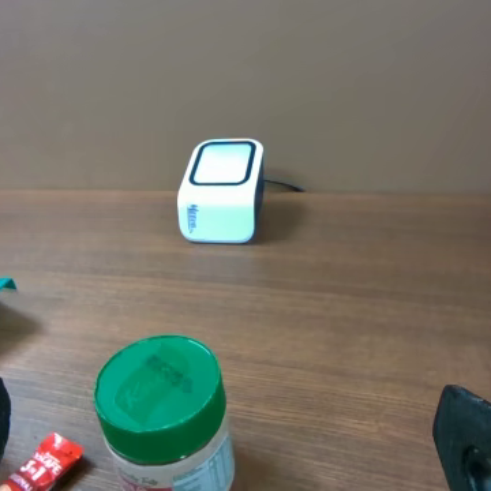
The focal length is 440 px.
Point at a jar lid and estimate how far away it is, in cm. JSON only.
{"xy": [161, 396], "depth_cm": 21.4}
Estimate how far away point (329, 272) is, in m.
0.45
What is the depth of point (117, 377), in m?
0.23
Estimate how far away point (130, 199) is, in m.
0.67
